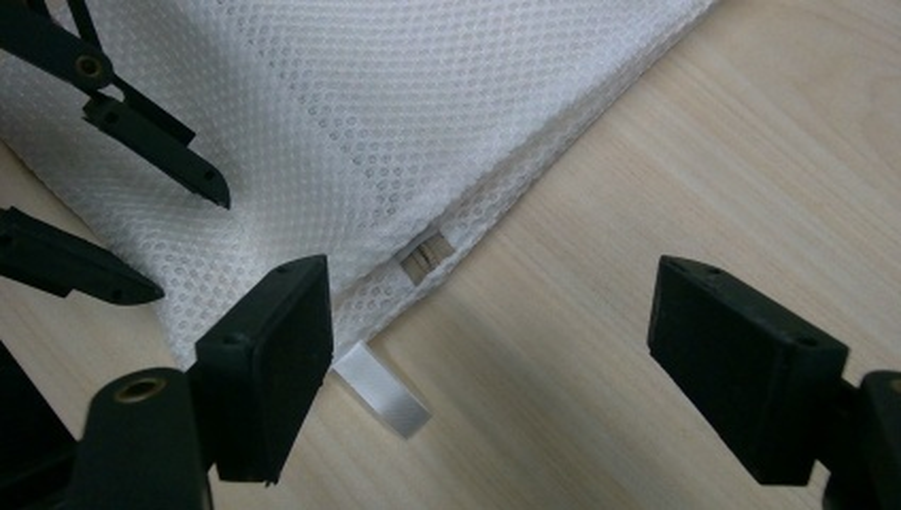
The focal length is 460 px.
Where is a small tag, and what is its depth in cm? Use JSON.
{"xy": [432, 249], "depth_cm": 14.6}
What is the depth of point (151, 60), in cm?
16.1
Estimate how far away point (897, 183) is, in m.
0.143
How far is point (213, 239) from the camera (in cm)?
15.2
